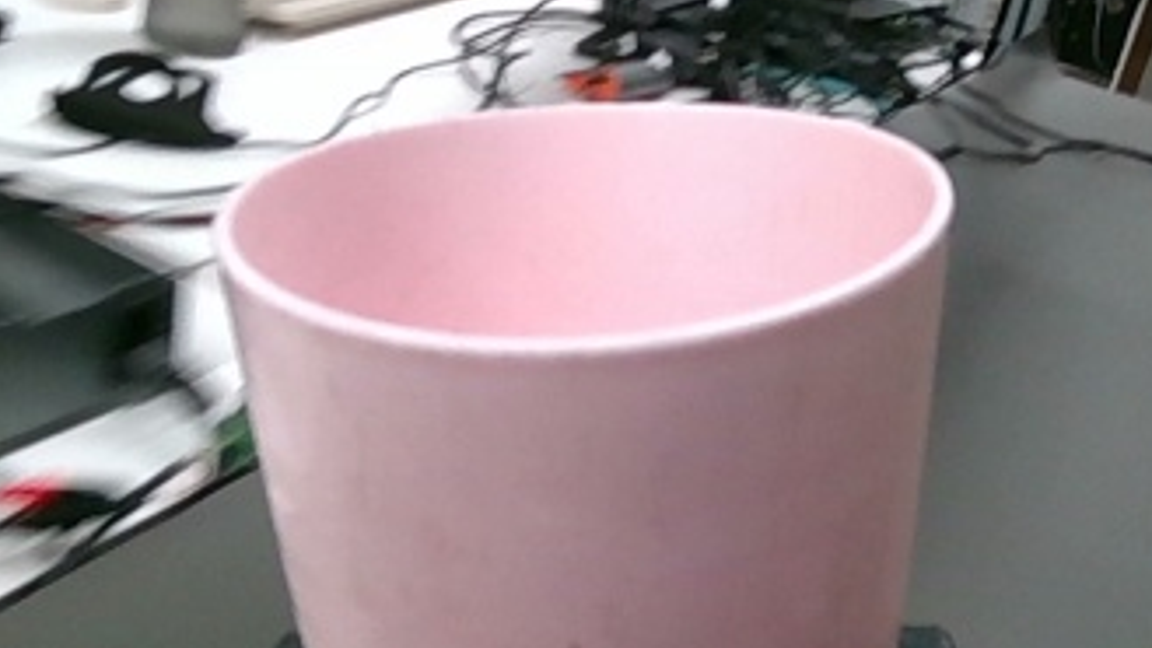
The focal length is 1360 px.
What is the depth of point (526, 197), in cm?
16.2
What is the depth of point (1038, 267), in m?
0.994
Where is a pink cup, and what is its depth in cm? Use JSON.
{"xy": [590, 366], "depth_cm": 9.7}
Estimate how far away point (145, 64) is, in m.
1.005
